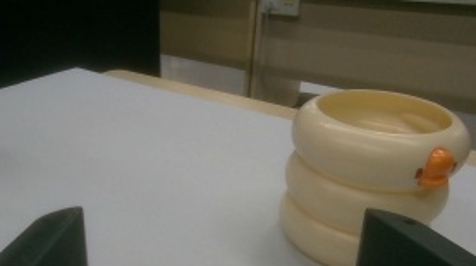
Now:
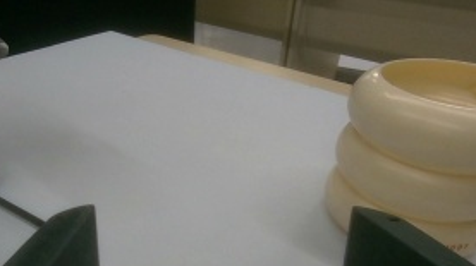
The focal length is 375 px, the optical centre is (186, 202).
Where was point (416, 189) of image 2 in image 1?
[355, 207]
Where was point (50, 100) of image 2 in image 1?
[18, 137]
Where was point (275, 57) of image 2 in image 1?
[240, 85]
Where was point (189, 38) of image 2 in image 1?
[155, 72]
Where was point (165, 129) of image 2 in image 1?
[131, 161]
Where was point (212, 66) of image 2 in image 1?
[175, 98]
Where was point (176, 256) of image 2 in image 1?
out of view
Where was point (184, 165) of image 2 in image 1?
[149, 194]
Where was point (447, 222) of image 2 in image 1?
hidden
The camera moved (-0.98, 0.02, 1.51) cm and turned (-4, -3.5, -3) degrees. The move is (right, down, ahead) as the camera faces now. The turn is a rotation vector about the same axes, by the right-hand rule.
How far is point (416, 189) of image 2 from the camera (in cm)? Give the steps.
Match in image 1: (355, 207)
Lens distortion: small
Corrected for the turn = (355, 207) rotated by (4, 3.5, 3) degrees = (384, 190)
Parallax in x = 384 − 416 = -32 px
Pixels from centre = 384 − 186 = 198 px
Depth = (focal length × move right − pixels from centre × move ahead) ÷ parallax = (375 × (-0.98) − 198 × 1.51) ÷ (-32) = (-367.5 − 298.98) ÷ (-32) = -666.48 ÷ (-32) = 20.8 cm
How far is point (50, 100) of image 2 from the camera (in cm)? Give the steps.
Match in image 1: (18, 137)
Lens distortion: small
Corrected for the turn = (18, 137) rotated by (4, 3.5, 3) degrees = (47, 104)
Parallax in y = 104 − 100 = 4 px, too small to triangulate
Depth ≈ 43.2 cm
